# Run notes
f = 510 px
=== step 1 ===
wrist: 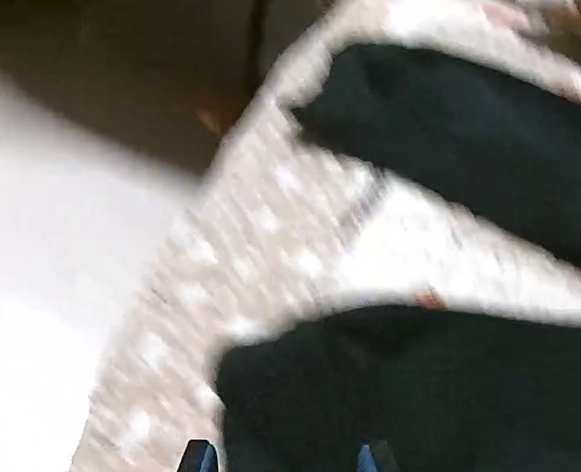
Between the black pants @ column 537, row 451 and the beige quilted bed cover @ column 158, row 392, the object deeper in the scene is the beige quilted bed cover.
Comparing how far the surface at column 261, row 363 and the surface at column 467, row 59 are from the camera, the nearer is the surface at column 261, row 363.
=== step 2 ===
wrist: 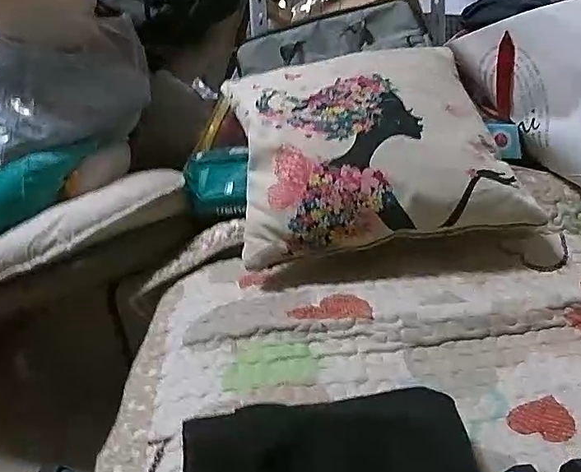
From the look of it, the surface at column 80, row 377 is 102 centimetres from the camera.
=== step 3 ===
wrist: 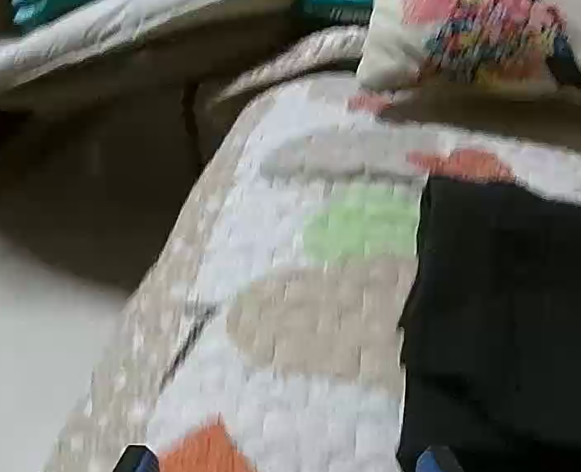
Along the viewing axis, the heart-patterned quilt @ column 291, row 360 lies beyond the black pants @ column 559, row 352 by 5 centimetres.
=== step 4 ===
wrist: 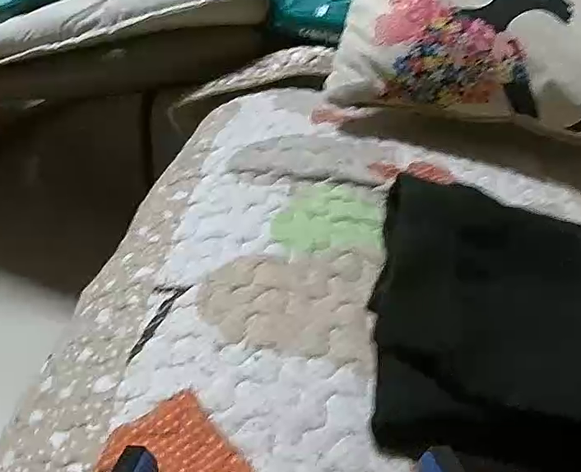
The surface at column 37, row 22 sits 51 centimetres from the camera.
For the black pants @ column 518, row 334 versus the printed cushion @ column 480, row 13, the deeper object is the printed cushion.
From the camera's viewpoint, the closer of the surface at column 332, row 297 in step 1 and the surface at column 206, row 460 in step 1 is the surface at column 206, row 460 in step 1.
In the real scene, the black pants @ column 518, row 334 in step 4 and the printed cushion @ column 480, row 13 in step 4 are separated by 34 centimetres, point to point.
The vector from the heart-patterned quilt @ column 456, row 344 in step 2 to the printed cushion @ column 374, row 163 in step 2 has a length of 24 centimetres.
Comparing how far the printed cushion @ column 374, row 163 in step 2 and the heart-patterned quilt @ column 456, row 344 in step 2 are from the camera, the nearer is the heart-patterned quilt.
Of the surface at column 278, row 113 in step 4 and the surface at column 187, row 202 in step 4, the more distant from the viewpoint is the surface at column 278, row 113 in step 4.
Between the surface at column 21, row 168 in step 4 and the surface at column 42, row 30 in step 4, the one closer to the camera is the surface at column 42, row 30 in step 4.
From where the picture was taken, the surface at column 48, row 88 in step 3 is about 57 centimetres away.
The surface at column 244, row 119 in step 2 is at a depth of 70 centimetres.
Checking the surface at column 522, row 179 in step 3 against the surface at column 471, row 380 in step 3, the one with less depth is the surface at column 471, row 380 in step 3.
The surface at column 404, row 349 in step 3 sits 24 centimetres from the camera.
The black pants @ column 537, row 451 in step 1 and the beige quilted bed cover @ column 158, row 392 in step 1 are 14 centimetres apart.
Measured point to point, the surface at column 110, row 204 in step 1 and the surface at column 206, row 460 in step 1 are 57 centimetres apart.
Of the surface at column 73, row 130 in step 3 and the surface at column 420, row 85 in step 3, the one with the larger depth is the surface at column 73, row 130 in step 3.
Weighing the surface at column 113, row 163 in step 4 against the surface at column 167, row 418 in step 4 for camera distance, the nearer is the surface at column 167, row 418 in step 4.
